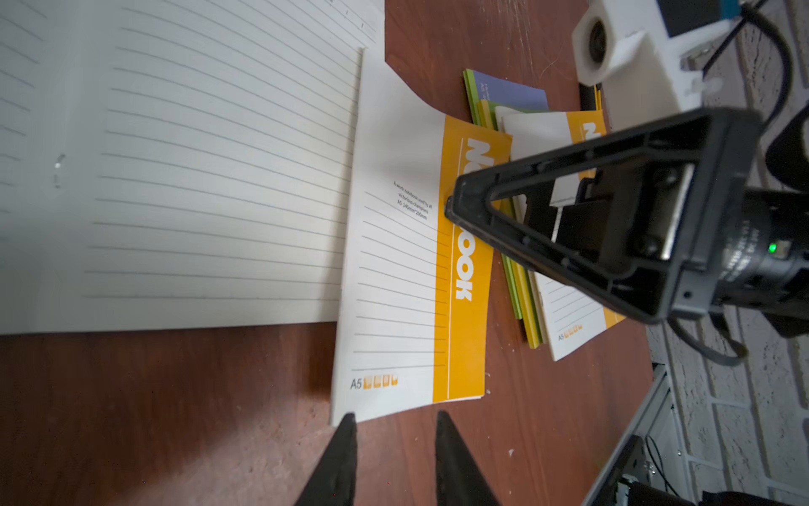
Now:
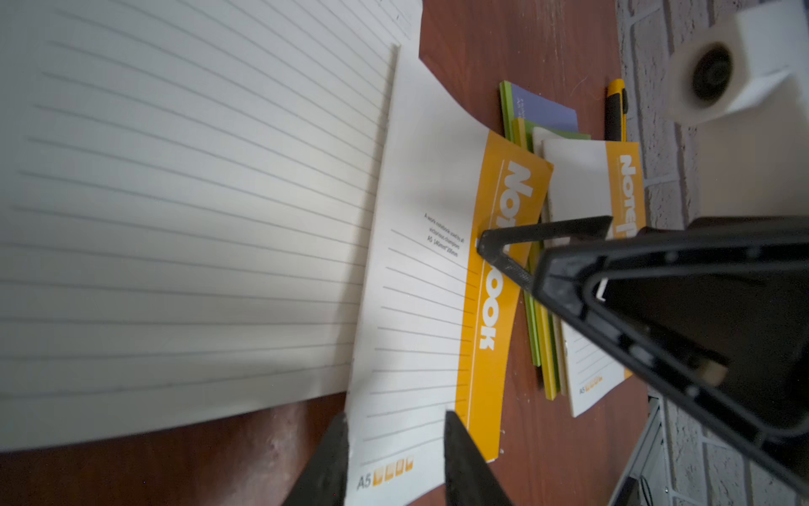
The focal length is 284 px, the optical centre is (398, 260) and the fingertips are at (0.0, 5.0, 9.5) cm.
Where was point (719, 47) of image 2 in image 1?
[598, 20]
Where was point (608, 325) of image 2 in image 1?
[506, 226]
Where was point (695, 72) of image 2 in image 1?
[589, 42]
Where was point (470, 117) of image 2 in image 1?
[425, 103]
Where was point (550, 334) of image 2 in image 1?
[527, 288]
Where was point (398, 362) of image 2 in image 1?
[379, 296]
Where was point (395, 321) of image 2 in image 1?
[374, 264]
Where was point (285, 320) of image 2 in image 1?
[283, 259]
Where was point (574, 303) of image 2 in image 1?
[482, 213]
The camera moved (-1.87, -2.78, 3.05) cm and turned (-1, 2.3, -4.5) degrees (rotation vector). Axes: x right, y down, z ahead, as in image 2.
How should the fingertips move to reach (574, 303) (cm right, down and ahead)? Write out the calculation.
Same point in image 1: (482, 213)
Lens distortion: small
Without the rotation = (482, 213) rotated by (1, -2.3, 4.5) degrees = (474, 215)
Parallax in x = 474 - 574 = -100 px
Pixels from centre = 474 - 398 = 76 px
Depth = (focal length × move right - pixels from centre × move ahead) / parallax = (284 × (-1.87) - 76 × 3.05) / (-100) = (-531.08 - 231.8) / (-100) = -762.88 / (-100) = 7.6 cm
Right of the camera = (x - centre x) × depth / focal length = (574 - 398) × 7.6 / 284 = 4.7 cm
Down from the camera = (y - centre y) × depth / focal length = (303 - 260) × 7.6 / 284 = 1.2 cm
From the fingertips = (right, down, depth) - fingertips = (4.7, 1.2, 7.6) - (0.0, 5.0, 9.5) = (4.7, -3.8, -1.9) cm
Between the fingers? no
